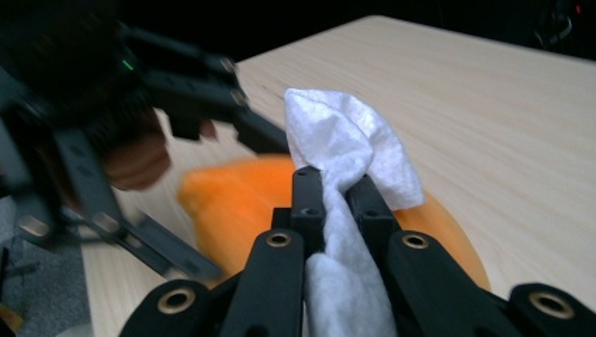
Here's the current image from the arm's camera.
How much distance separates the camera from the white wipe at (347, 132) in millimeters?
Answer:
105
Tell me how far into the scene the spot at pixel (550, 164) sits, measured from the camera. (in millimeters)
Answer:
266
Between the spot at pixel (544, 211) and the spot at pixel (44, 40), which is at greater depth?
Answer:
spot at pixel (544, 211)
